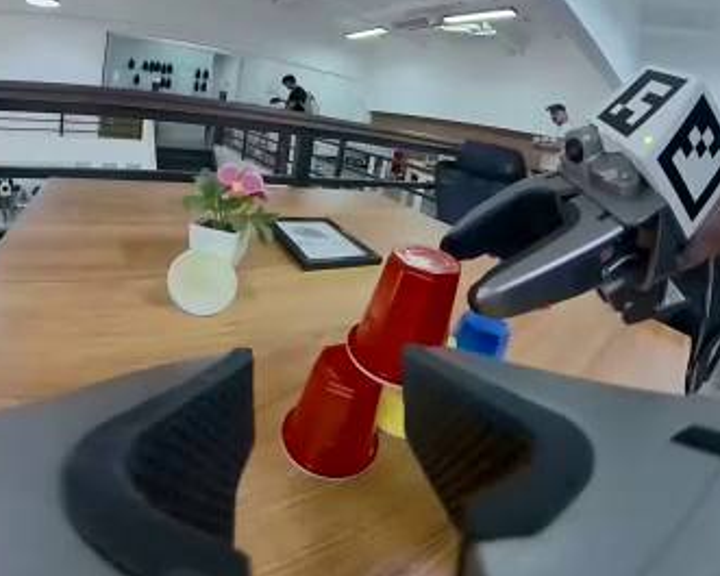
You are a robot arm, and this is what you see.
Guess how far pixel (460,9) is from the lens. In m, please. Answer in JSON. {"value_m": 3.51}
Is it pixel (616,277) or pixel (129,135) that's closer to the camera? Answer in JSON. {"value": "pixel (616,277)"}
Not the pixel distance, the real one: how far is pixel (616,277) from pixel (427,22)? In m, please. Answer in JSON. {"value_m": 5.53}
